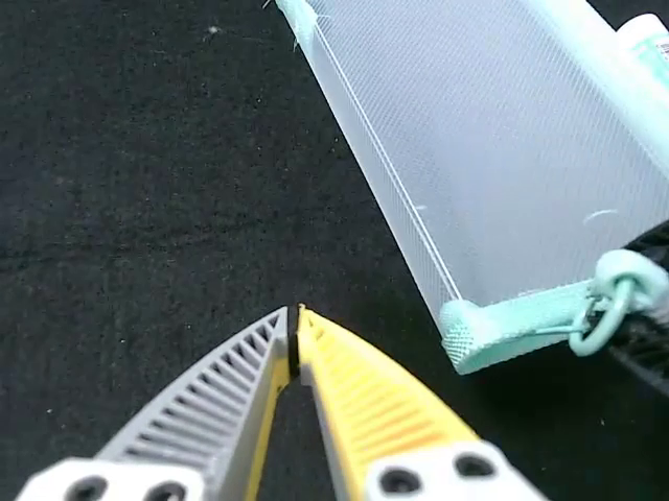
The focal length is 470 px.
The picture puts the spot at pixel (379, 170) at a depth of 0.20 m.
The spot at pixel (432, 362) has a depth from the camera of 0.16 m.
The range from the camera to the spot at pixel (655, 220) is 0.18 m.
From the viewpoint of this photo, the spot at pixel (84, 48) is 0.25 m away.
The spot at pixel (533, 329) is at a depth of 0.12 m.
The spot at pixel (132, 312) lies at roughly 0.18 m from the camera.
